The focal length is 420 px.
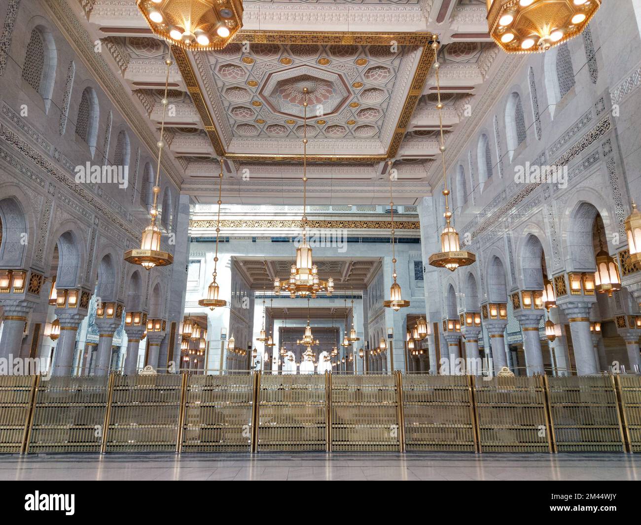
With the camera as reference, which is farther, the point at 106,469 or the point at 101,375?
the point at 101,375

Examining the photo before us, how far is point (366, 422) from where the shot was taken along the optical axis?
226 inches

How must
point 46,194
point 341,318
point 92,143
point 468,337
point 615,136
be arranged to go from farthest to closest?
point 341,318 → point 468,337 → point 92,143 → point 46,194 → point 615,136

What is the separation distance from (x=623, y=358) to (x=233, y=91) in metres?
15.1

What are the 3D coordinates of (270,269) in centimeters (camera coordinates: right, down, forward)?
(-284, 39, 2388)

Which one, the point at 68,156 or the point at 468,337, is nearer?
the point at 68,156

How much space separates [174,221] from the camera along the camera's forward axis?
13664 mm

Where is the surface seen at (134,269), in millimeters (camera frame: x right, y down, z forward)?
(-4849, 193, 10953)

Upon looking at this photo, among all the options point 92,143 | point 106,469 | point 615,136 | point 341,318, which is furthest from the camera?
point 341,318

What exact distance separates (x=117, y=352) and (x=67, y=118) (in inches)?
635

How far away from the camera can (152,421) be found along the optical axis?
5660 millimetres

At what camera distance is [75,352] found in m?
17.0

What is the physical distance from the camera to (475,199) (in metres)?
10.8

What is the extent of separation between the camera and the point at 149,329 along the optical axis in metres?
12.6

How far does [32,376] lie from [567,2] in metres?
7.21

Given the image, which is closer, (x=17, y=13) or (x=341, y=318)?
(x=17, y=13)

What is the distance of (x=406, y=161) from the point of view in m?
13.4

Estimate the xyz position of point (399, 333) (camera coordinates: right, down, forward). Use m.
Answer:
(3.62, 3.29, 19.38)

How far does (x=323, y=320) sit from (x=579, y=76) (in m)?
33.8

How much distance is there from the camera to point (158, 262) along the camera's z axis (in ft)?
20.5

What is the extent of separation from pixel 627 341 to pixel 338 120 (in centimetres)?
1040

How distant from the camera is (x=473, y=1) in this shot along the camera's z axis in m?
7.38

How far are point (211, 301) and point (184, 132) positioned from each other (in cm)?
516
